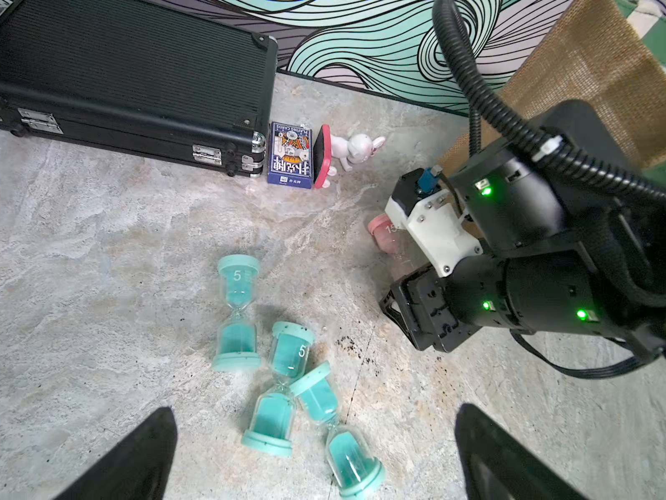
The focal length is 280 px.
Query: Tell me if the point at 537,83 is farther away than the point at 41,223.
(A) No
(B) Yes
Result: B
Query: Tell me if the point at 473,326 is farther away than the point at 325,277.
(A) No
(B) Yes
Result: A
Query: Using depth, how far is the point at 37,432 from the point at 257,426?
(A) 3.3 inches
(B) 6.8 inches
(C) 14.0 inches
(D) 1.6 inches
Result: B
Query: Give me the range from the camera to the point at 37,432.
(A) 12.9 inches
(B) 8.0 inches
(C) 21.0 inches
Result: B
Query: Distance of the point at 102,336 from the lens?
(A) 5.1 inches
(B) 9.5 inches
Result: B
